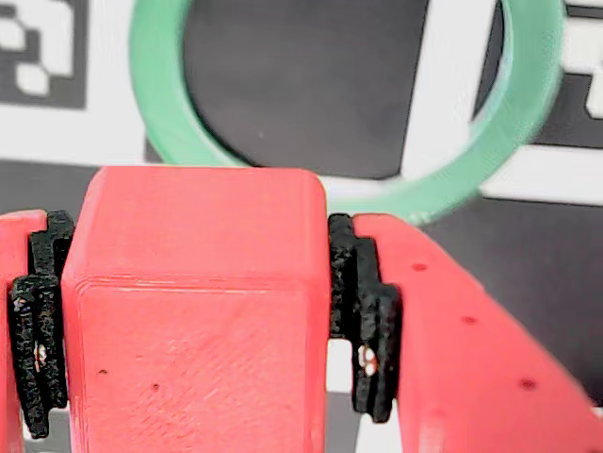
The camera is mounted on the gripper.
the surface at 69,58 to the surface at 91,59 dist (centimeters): 0.6
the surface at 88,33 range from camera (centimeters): 14.9
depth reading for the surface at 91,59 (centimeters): 15.1
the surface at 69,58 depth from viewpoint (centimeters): 15.1
